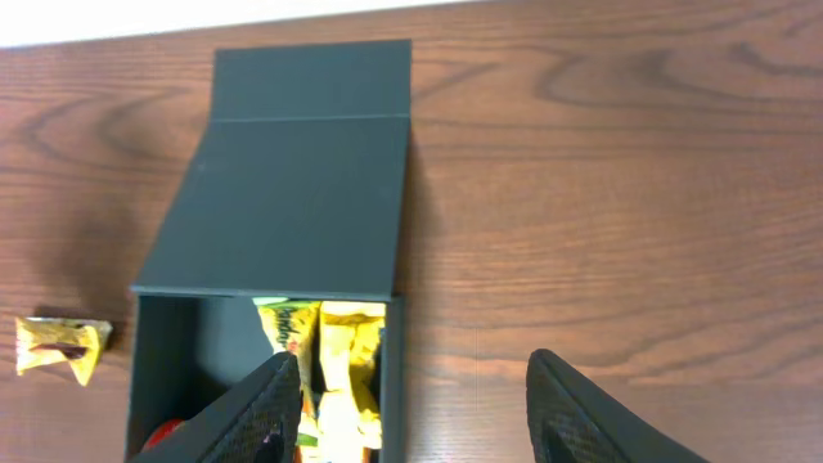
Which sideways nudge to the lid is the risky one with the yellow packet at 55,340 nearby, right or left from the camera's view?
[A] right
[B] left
[B]
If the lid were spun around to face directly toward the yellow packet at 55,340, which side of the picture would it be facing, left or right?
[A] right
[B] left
[B]
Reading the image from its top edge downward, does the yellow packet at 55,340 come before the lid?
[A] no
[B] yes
[A]
